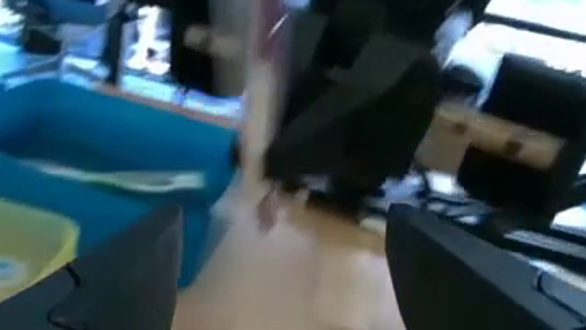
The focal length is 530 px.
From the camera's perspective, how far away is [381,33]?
223 mm

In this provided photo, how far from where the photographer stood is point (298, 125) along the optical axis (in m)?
0.17

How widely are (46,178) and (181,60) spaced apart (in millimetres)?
173

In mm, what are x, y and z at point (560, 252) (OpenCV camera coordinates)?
(268, 88, 569)

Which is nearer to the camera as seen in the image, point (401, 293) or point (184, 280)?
point (401, 293)

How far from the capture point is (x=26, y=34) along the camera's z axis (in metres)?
3.01

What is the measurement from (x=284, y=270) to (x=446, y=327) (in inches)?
14.53

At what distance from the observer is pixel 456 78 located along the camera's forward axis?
221 millimetres

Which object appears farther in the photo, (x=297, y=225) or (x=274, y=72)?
(x=297, y=225)

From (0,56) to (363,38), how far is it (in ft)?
11.98

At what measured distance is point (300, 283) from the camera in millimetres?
437

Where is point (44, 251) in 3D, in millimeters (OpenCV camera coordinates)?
(-157, 55, 321)

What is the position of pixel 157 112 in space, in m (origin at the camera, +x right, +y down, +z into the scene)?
(-0.142, -0.054, 0.536)

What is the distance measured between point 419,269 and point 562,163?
0.443 ft

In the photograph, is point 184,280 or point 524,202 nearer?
point 524,202

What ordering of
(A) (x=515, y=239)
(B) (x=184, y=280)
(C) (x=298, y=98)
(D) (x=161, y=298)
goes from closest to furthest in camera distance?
(D) (x=161, y=298)
(C) (x=298, y=98)
(B) (x=184, y=280)
(A) (x=515, y=239)

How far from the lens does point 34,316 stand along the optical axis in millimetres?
58

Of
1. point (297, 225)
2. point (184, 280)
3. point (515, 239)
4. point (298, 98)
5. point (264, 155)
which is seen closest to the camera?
point (264, 155)

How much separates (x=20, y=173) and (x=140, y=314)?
0.34 meters

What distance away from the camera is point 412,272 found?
0.318 feet

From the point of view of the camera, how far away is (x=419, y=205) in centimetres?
57.2

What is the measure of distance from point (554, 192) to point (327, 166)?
0.288 ft

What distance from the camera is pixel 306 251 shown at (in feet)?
1.58
